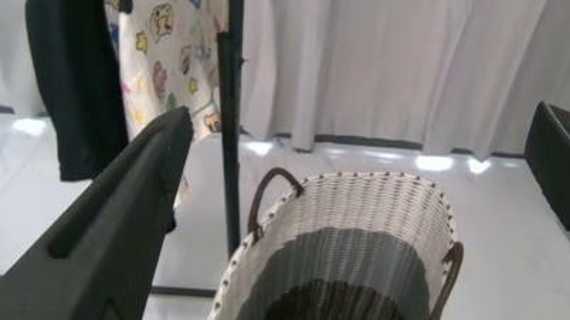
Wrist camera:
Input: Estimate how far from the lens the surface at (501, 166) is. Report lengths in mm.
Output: Around 1651 mm
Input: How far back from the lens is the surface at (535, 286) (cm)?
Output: Around 126.1 cm
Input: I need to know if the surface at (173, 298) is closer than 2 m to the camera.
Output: Yep
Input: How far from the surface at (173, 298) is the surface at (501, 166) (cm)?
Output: Around 122.2 cm
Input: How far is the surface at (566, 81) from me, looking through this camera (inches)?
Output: Around 60.6 in
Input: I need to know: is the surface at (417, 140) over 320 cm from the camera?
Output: Nope
